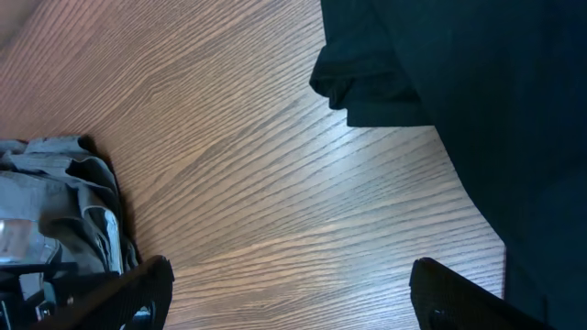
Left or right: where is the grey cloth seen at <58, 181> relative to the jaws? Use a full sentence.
For alignment with the grey cloth seen at <58, 181>, the direction of travel is left.

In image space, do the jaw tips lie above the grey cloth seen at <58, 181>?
No.

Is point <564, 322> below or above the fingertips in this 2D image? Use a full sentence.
Point <564, 322> appears below the fingertips in the 2D image.

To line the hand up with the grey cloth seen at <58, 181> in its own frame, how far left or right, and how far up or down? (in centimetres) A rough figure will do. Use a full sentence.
Aligning the claw with the grey cloth seen at <58, 181> in the end effector's frame takes 30cm to the left and 11cm down.

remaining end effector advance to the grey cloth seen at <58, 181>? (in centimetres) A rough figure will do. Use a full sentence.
Counting only the direction the gripper points, the grey cloth seen at <58, 181> is ahead of the jaw tips by 26cm.

